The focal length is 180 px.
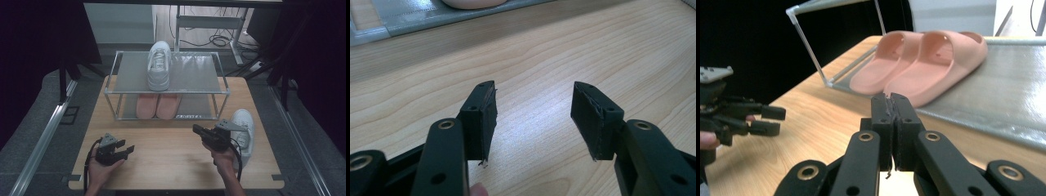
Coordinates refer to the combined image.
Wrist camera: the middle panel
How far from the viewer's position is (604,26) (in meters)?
0.25

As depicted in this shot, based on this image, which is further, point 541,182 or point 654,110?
point 654,110

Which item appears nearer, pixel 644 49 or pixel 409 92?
pixel 409 92

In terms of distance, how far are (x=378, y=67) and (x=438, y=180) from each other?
0.504 ft

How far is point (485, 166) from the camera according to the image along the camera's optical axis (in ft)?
0.41

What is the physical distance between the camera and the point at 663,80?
20.8 centimetres

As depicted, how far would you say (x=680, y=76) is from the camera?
0.22 m

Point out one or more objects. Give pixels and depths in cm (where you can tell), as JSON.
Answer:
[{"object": "grey shelf", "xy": [411, 15], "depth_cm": 19.1}, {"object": "pink slipper", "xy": [472, 2]}, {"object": "wooden table", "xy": [546, 52], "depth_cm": 20.1}]

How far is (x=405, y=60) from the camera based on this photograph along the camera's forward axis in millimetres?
163

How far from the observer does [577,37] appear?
225mm

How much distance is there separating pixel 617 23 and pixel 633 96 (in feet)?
0.44

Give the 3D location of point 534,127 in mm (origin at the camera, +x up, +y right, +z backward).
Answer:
(-25, 10, -148)

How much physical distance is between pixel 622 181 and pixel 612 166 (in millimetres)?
78

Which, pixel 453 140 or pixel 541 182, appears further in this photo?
pixel 541 182

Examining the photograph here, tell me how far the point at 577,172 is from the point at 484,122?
91 mm

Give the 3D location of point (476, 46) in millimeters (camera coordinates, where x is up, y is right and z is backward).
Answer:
(54, -48, -188)

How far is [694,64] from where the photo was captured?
235 mm

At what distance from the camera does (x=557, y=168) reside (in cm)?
13.3
